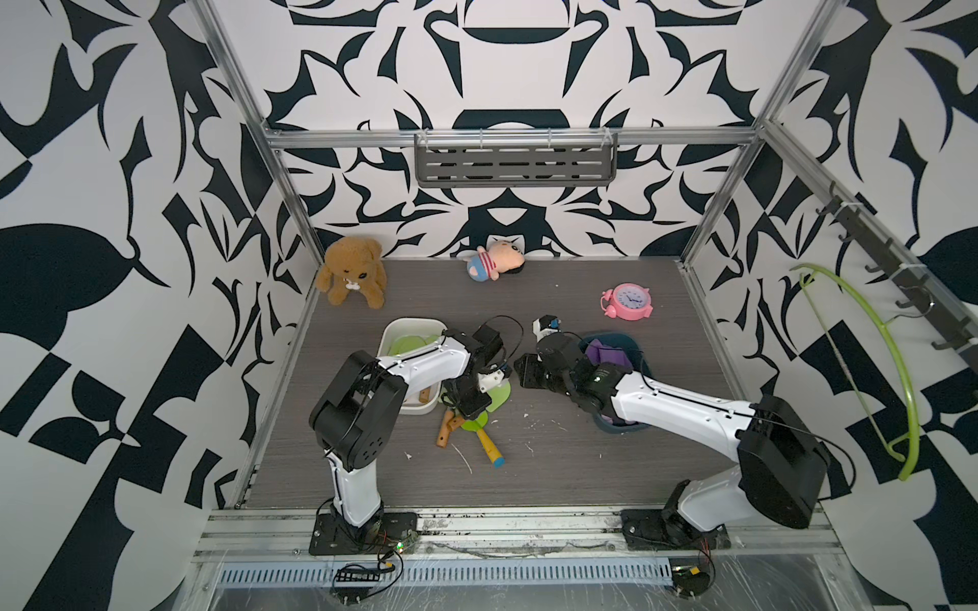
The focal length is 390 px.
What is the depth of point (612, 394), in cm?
58.5
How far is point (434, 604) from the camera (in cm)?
68.7
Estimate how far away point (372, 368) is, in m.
0.53
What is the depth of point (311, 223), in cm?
116.0
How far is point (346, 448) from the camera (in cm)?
48.0
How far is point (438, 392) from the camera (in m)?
0.58
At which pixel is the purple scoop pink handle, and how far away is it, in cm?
(596, 353), 95.7 cm
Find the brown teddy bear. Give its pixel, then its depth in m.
(353, 263), 0.971 m
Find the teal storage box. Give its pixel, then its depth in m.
(639, 360), 0.958 m
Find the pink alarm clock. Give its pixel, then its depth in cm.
(627, 300), 109.7 cm
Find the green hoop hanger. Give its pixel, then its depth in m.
(804, 277), 0.801 m
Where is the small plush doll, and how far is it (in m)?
(504, 256), 1.134 m
